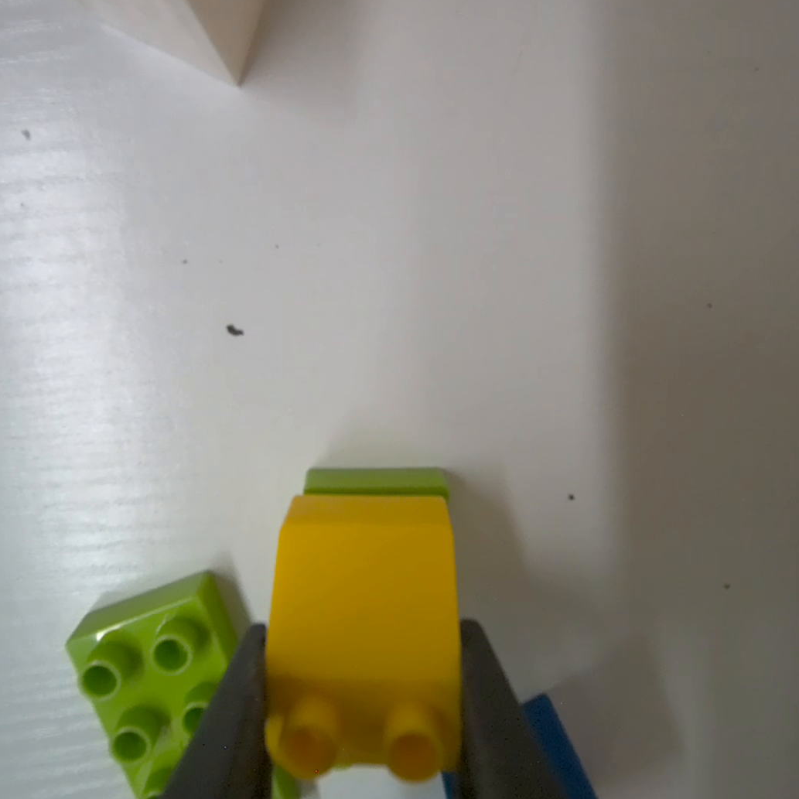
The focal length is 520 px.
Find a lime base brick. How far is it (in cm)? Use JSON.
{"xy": [377, 480], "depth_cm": 11.3}
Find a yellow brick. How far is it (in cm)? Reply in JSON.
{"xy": [365, 568], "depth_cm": 9.1}
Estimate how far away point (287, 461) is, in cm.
11.6
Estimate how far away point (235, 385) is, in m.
0.11
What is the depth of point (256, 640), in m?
0.09
